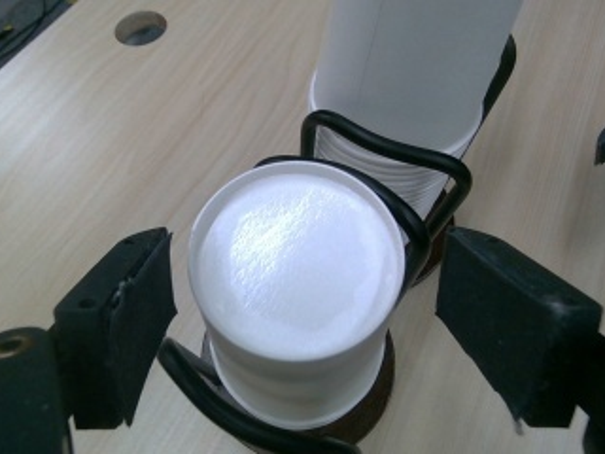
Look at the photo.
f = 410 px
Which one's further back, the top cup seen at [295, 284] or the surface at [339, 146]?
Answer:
the surface at [339, 146]
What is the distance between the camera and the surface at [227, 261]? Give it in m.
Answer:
0.116 m
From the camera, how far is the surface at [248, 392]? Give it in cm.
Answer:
13.4 cm
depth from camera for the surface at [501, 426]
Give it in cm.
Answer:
22.6 cm
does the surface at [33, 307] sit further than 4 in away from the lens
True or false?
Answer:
true
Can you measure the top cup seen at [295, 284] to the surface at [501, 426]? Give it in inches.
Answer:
7.1 in
